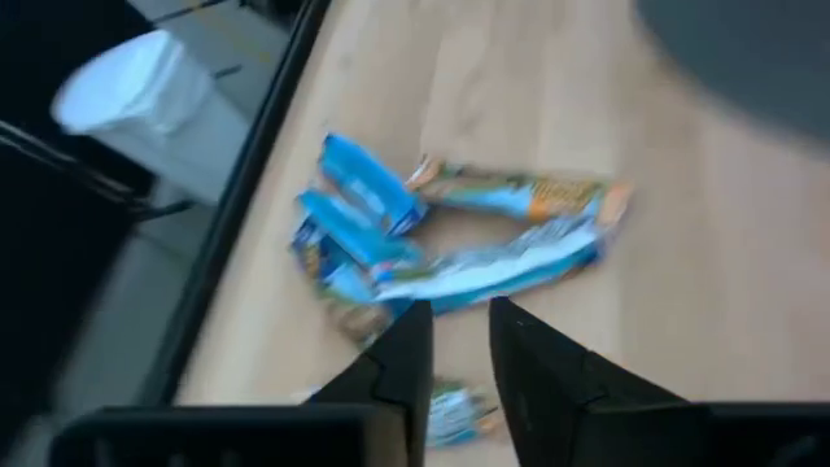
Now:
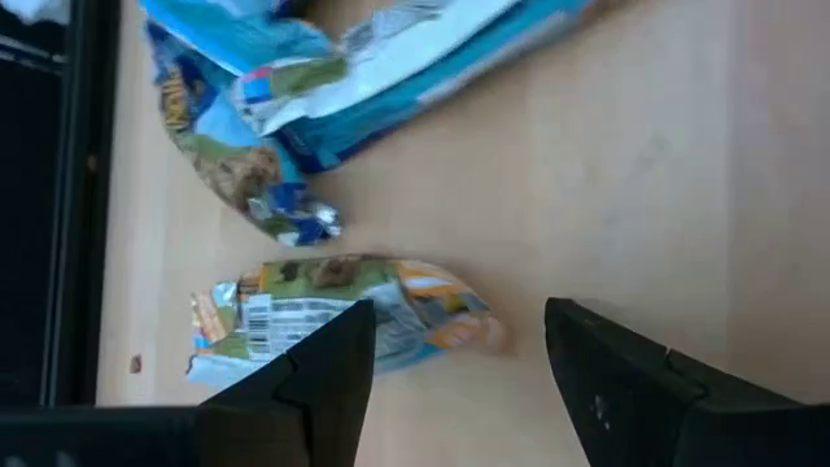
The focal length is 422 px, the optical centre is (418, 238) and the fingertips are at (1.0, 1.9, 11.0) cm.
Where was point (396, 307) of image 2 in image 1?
[460, 404]
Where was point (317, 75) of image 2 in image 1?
[419, 276]
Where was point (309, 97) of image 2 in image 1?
[413, 286]
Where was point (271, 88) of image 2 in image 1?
[391, 276]
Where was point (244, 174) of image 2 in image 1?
[368, 320]
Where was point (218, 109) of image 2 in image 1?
[344, 274]
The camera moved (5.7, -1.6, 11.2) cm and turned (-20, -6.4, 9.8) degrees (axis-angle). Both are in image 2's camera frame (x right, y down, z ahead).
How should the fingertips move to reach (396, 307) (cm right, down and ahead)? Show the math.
In image 1: (460, 404)
Lens distortion: small
Corrected for the turn = (460, 404) rotated by (20, 6.4, -9.8) degrees = (518, 238)
Parallax in x = 518 − 396 = 122 px
Pixels from centre = 518 − 418 = 100 px
Depth = (focal length × move right − pixels from centre × move ahead) / parallax = (422 × 5.7 − 100 × 11.2) / 122 = (2405.4 − 1120) / 122 = 1285.4 / 122 = 10.5 cm
Right of the camera = (x − centre x) × depth / focal length = (396 − 418) × 10.5 / 422 = -0.5 cm
Down from the camera = (y − centre y) × depth / focal length = (307 − 238) × 10.5 / 422 = 1.7 cm
Offset = (right, down, depth) − fingertips = (-0.5, 1.7, 10.5) − (1.0, 1.9, 11.0) = (-1.5, -0.2, -0.5) cm
Would closing now pinch that exact spot? yes
